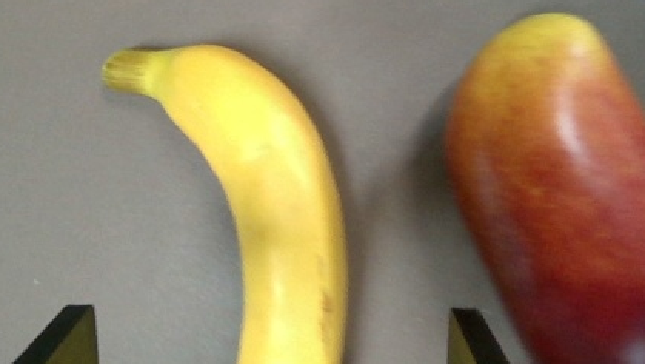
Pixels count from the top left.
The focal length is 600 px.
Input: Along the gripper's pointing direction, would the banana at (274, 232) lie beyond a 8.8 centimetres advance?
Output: No
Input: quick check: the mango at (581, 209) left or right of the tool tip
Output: Right
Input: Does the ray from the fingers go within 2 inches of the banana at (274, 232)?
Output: Yes
